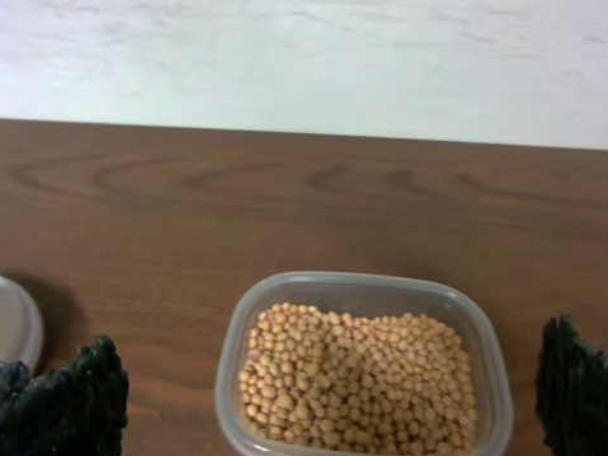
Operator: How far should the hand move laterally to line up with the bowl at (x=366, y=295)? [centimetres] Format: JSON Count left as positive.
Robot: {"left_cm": -2.9}
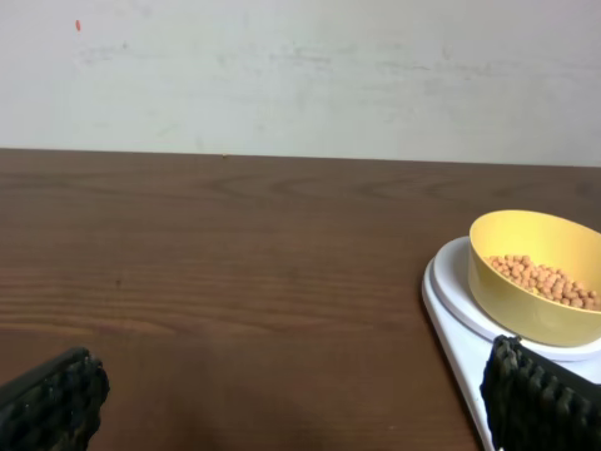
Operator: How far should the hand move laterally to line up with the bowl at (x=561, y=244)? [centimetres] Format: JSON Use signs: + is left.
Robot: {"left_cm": -22.1}
